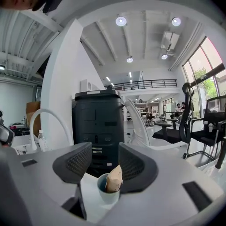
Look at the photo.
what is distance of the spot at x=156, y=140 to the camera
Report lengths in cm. 77.8 cm.
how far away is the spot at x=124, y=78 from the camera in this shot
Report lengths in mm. 5902 mm.
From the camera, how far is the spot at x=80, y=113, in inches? 24.5 in.
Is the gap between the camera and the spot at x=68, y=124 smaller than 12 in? No.
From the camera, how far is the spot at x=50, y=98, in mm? 372 mm.
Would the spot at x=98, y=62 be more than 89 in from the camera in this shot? Yes.
